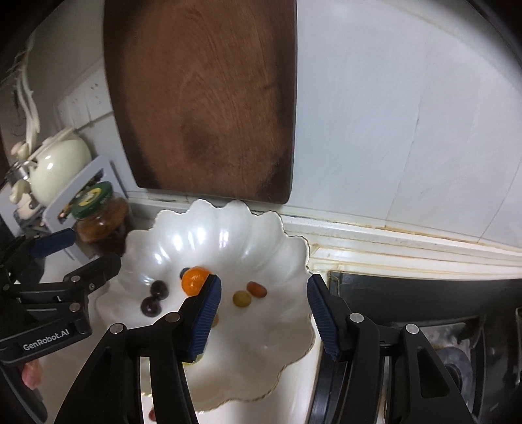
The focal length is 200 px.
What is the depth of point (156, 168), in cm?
26.7
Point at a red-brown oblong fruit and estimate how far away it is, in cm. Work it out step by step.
Location: (256, 289)
Endpoints: (246, 285), (266, 295)
Size in pixels = sqrt((266 - 246)**2 + (295 - 285)**2) = 22 px
Physical size ~ 2.8 cm
Depth = focal length * physical size / size in pixels = 200 * 2.8 / 22 = 25.5 cm
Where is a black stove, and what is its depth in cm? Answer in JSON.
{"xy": [424, 303], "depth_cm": 21.9}
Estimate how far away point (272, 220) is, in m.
0.281
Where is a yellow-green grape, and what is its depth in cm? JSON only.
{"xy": [242, 298], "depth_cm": 24.4}
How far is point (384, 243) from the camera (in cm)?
28.7
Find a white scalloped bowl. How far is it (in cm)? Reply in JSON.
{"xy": [261, 359], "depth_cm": 18.8}
